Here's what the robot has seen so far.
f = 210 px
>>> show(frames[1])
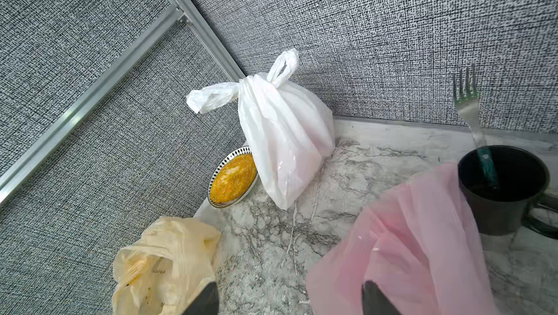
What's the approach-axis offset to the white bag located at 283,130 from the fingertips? 373 mm
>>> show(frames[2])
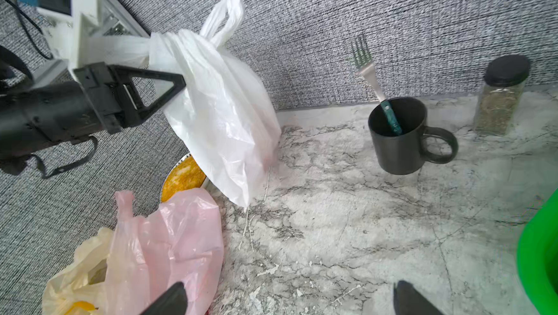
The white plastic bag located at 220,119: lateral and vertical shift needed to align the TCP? 100 mm left, 15 mm up
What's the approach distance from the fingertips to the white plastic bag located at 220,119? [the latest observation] 237 mm
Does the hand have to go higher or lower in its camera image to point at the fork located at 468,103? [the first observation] Up
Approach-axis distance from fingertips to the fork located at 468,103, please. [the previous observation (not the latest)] 222 mm
